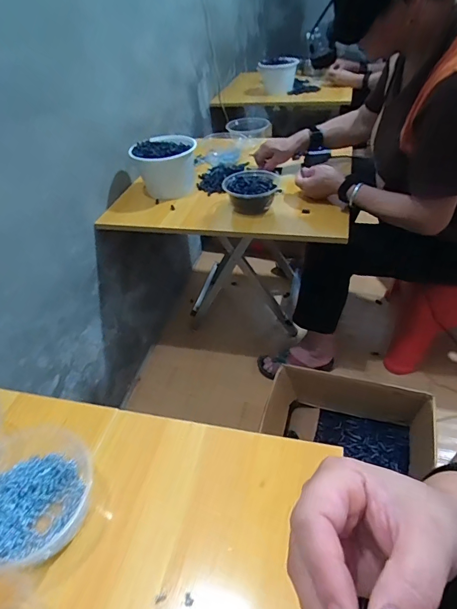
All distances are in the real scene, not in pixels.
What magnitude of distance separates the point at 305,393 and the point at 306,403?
1.64 inches

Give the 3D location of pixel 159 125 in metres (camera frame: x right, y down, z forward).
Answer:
(-0.208, -0.541, 1.192)

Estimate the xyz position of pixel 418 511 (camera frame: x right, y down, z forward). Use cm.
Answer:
(8.8, 9.6, 18.3)

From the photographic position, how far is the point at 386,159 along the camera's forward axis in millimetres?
1061

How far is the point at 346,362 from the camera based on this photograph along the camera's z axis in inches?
46.51

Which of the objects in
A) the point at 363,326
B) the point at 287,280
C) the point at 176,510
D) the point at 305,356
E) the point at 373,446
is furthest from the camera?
the point at 287,280

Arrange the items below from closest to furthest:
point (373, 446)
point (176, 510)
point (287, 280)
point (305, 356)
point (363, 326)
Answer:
point (176, 510) → point (373, 446) → point (305, 356) → point (363, 326) → point (287, 280)

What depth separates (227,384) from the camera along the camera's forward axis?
3.833 feet

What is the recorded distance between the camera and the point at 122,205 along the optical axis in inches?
41.30

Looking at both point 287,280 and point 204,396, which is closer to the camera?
point 204,396

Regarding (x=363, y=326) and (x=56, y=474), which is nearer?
(x=56, y=474)

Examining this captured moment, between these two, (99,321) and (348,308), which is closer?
(99,321)

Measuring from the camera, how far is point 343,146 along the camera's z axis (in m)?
1.071

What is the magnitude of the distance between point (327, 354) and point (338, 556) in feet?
3.405

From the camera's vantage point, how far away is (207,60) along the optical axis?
56.44 inches

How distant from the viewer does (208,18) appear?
1.284 metres

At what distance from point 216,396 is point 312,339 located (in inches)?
13.22

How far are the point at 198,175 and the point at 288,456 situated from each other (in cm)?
81.5

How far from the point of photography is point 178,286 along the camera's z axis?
1.434 metres

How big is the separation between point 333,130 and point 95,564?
1029 millimetres

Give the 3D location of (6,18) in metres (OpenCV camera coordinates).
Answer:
(-0.482, -0.622, 0.859)

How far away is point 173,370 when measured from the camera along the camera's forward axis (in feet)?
3.949

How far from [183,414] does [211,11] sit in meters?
1.270
